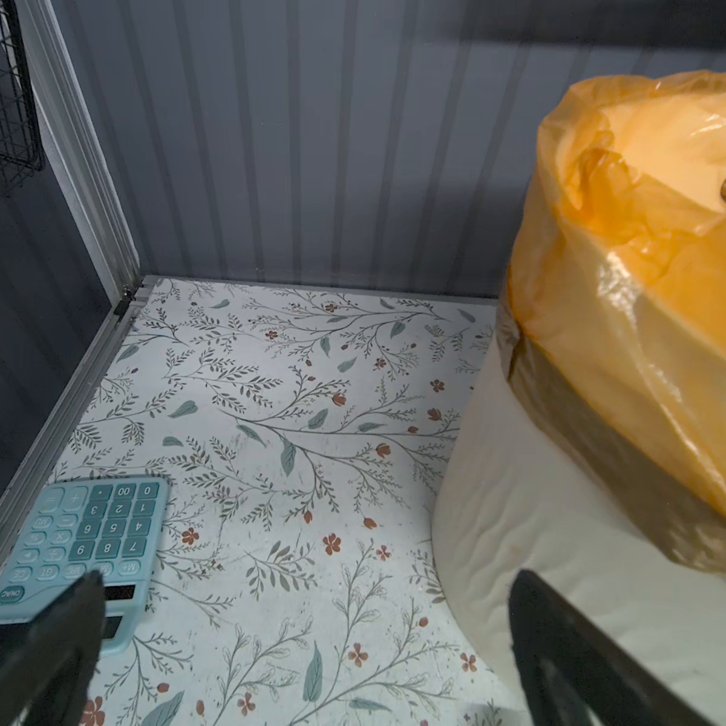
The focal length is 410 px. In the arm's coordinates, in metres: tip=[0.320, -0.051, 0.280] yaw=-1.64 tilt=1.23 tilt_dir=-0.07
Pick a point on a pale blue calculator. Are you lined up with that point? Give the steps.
Pale blue calculator: pixel (92, 523)
Where the gripper would land if lowered vertically: (304, 722)
Gap right in the picture ≈ -0.183 m
Gap up in the picture ≈ 0.128 m
Picture right, in the arm's axes = (cos(yaw), sin(yaw)) = (cos(-1.64), sin(-1.64)) = (-0.069, -0.998)
Picture up, in the arm's axes = (-sin(yaw), cos(yaw)) = (0.998, -0.069)
Move = gap right * picture right + gap up * picture up = -0.183 * (-0.069, -0.998) + 0.128 * (0.998, -0.069) = (0.140, 0.174) m
New position = tip + move = (0.320, -0.051) + (0.140, 0.174) = (0.460, 0.123) m
Distance to move = sqrt(0.140^2 + 0.174^2) = 0.223 m
Lined up (within 0.02 m)? 0.223 >= 0.02, so no
